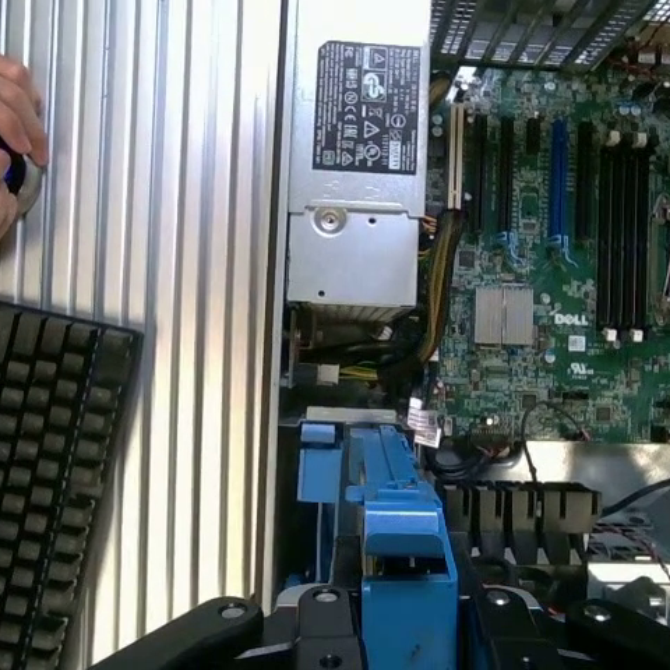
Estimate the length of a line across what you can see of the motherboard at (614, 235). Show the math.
Real span: about 28.8 cm
Edge pixels: (614, 63), (614, 441)
Span in the image = 441 - 63 = 378 px
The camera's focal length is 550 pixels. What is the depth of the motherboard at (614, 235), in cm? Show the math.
Depth = focal length * real span / span in the image = 550 * 28.8 / 378 = 41.9 cm
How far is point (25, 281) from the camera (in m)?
0.414
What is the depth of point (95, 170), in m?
0.421
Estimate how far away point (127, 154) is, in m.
0.422
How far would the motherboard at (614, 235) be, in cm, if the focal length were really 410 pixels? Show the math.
Depth = focal length * real span / span in the image = 410 * 28.8 / 378 = 31.2 cm
